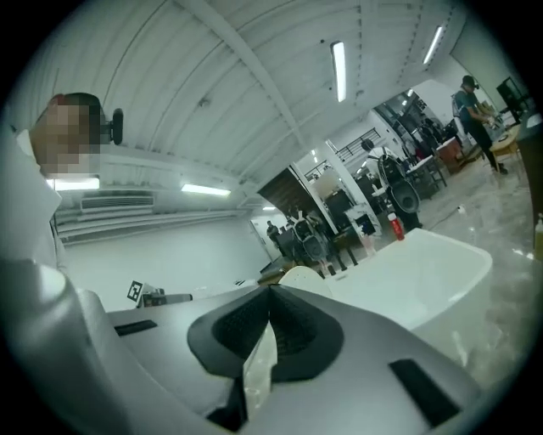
Operator: How far is it from the spot at pixel (183, 166) over to the spot at pixel (267, 165), in m?
Robot: ~2.17m
Operator: distance camera the spot at pixel (183, 166)
[m]
Robot: ~1.68m
Operator: Measure how far the spot at pixel (164, 189) and the spot at pixel (186, 120) are from each other. [m]
Robot: ~1.24m
